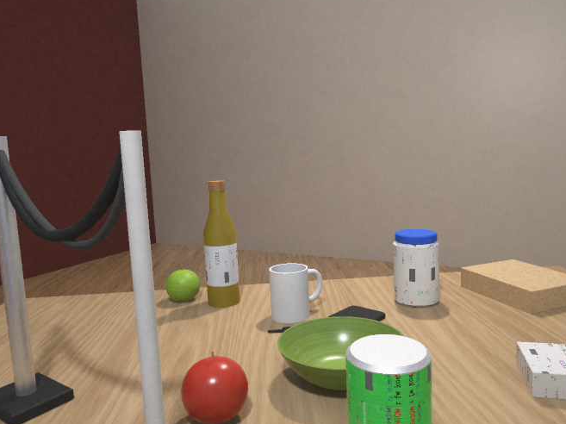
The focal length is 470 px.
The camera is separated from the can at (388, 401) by 38 cm.
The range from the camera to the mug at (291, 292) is 78 cm.
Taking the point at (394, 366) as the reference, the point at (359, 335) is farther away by 27 cm.
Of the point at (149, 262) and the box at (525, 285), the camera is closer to the point at (149, 262).
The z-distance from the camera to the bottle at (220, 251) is 86 cm.
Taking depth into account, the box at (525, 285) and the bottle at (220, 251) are 53 cm apart.
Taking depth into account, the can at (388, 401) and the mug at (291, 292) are 40 cm apart.
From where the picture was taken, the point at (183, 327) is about 79 cm away.
